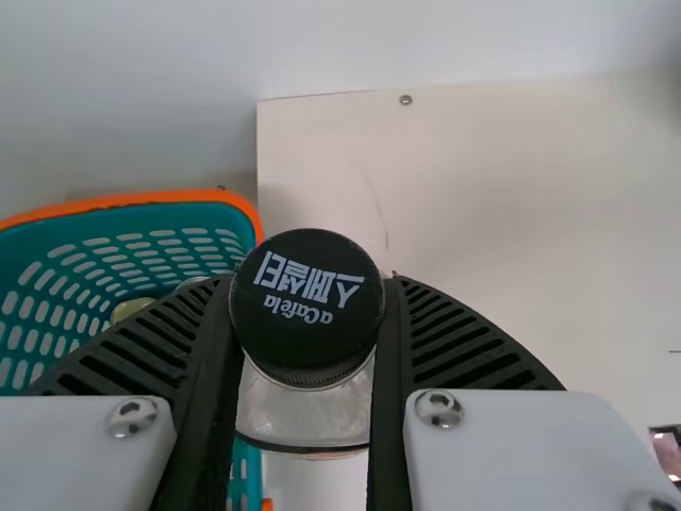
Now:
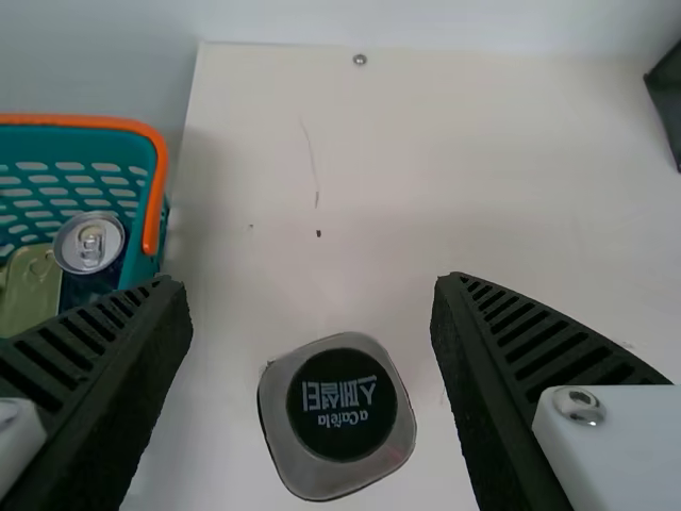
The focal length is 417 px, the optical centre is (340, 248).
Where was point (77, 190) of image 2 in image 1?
[166, 250]
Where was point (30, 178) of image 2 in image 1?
[127, 246]
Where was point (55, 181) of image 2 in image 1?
[148, 246]
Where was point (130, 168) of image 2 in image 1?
[216, 230]
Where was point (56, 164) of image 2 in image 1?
[150, 233]
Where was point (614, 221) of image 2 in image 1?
[666, 233]
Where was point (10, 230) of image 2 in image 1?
[106, 289]
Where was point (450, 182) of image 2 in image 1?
[506, 212]
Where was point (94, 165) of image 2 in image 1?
[183, 230]
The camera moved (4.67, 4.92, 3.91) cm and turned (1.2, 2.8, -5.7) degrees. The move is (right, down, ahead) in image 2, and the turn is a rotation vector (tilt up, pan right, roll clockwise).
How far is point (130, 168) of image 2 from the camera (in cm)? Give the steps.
In image 1: (216, 230)
Lens distortion: small
Corrected for the turn = (216, 230) rotated by (-1.2, -2.8, 5.7) degrees = (196, 225)
Shift in x = 196 − 130 = 66 px
Pixels from centre = 196 − 340 = -144 px
Depth = (focal length × move right − pixels from centre × move ahead) / shift = (417 × 4.67 − (-144) × 3.91) / 66 = (1947.39 − (-563.04)) / 66 = 2510.43 / 66 = 38.0 cm
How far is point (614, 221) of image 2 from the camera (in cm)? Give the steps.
In image 1: (666, 233)
Lens distortion: small
Corrected for the turn = (666, 233) rotated by (-1.2, -2.8, 5.7) degrees = (634, 272)
Shift in y = 272 − 221 = 51 px
Pixels from centre = 272 − 248 = 24 px
Depth = (focal length × move down − pixels from centre × move ahead) / shift = (417 × 4.92 − 24 × 3.91) / 51 = (2051.64 − 93.84) / 51 = 1957.8 / 51 = 38.4 cm
